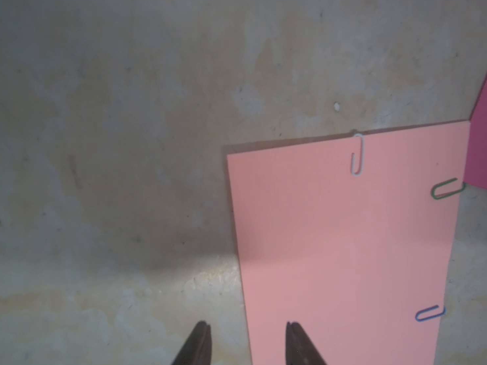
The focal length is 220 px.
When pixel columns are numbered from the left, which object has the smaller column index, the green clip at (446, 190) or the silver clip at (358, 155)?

the silver clip

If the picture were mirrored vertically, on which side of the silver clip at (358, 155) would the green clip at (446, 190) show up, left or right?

right

